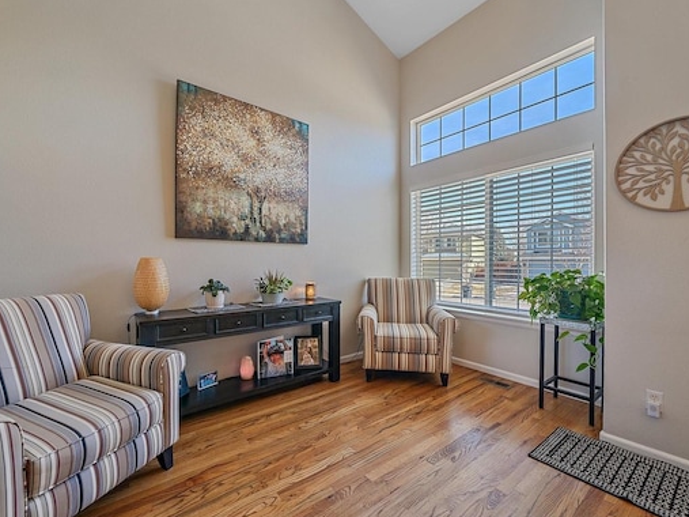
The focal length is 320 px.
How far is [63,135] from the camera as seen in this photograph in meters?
1.98

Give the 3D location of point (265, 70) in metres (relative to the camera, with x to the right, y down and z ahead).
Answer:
(-0.71, -1.66, 2.86)

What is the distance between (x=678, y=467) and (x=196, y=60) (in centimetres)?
399

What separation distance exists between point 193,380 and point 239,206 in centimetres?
143

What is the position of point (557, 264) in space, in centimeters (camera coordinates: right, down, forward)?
(175, 5, 272)

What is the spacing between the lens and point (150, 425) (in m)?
1.47

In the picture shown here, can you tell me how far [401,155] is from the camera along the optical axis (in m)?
4.00

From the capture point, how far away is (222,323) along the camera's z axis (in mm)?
2266

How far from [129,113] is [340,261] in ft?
6.98

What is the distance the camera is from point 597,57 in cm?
252

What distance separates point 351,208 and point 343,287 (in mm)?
847

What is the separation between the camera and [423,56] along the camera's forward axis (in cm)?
375

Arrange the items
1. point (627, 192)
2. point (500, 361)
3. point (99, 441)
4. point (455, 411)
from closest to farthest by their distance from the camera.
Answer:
point (99, 441), point (627, 192), point (455, 411), point (500, 361)

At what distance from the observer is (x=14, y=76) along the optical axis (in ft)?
6.02

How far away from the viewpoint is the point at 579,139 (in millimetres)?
2604

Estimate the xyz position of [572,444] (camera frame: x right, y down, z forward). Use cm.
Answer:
(134, 110, 193)

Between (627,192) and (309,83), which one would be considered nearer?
(627,192)

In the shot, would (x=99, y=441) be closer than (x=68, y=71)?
Yes

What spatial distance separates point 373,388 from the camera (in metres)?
2.72

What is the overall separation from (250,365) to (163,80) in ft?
7.47

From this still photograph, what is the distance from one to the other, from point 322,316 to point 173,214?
1.44 m

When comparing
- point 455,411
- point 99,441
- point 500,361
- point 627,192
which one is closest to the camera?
point 99,441

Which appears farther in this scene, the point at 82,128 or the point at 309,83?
the point at 309,83
